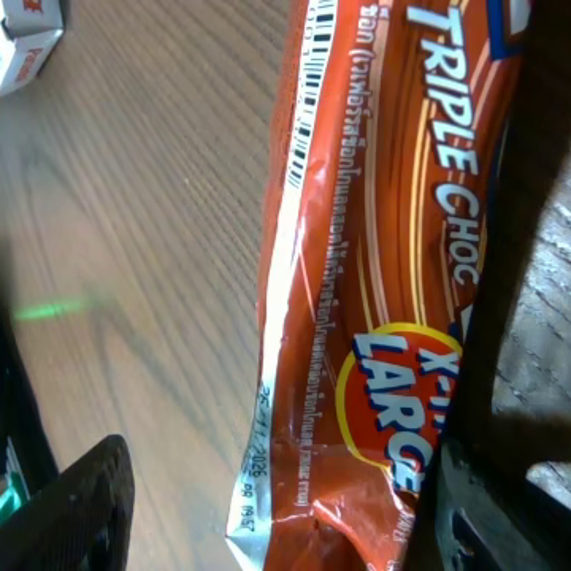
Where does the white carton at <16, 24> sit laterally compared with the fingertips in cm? Left: 10cm.
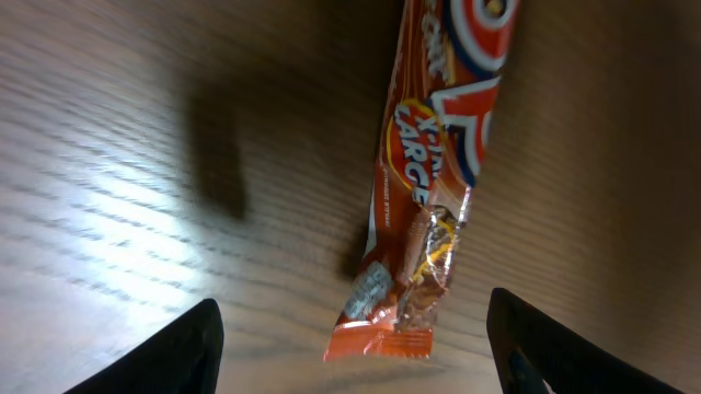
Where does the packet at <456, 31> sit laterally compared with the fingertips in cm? Right: 3cm.
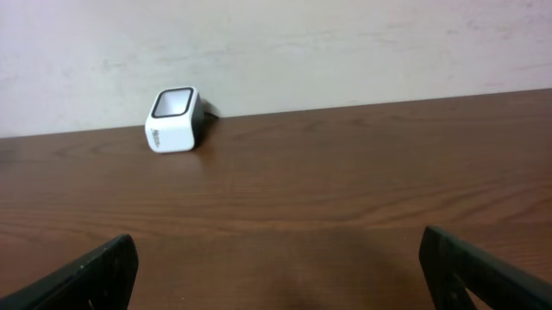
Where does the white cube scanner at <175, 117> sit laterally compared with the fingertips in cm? Left: 17cm.
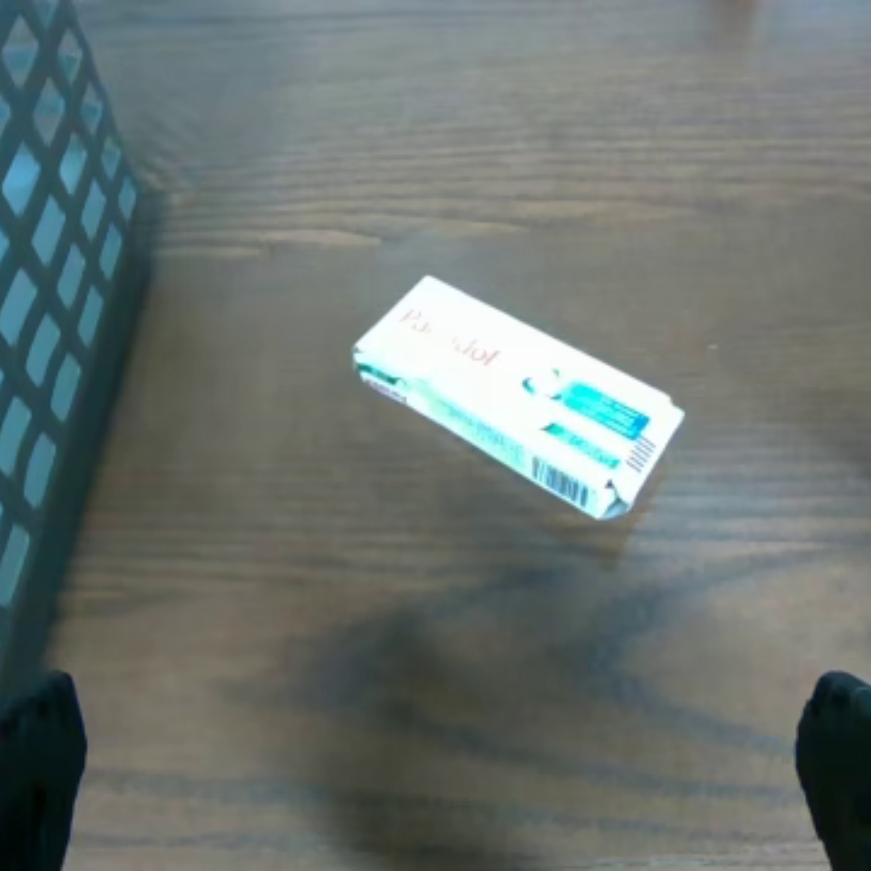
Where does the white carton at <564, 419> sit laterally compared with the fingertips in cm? Right: 5cm.
